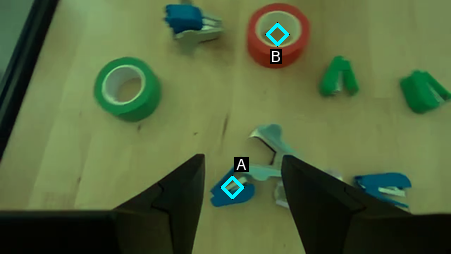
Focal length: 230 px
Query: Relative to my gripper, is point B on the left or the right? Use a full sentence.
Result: To grasp point B, the jaws have to slide right.
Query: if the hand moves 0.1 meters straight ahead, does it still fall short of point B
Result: Yes
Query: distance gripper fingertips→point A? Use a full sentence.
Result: The distance from the fingertips to point A is 0.092 meters.
